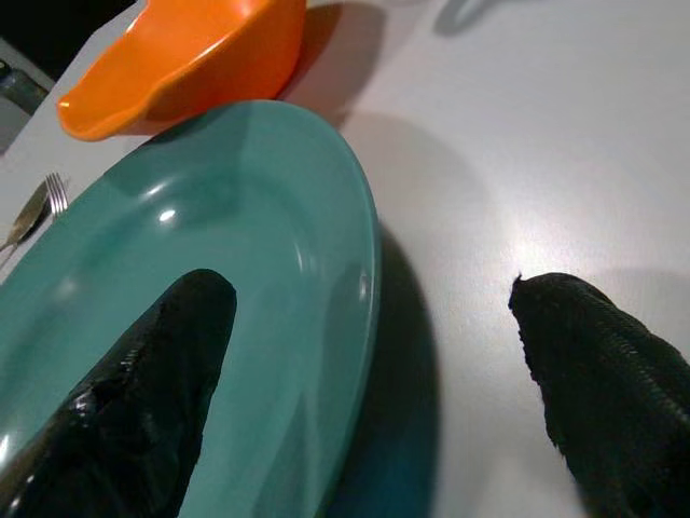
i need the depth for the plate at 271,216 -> It's about 16.7 cm away.
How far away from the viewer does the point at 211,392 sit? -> I'd estimate 8.4 cm.
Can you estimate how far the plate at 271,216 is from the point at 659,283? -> Estimated: 12.3 cm.
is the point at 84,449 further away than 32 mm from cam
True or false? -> true
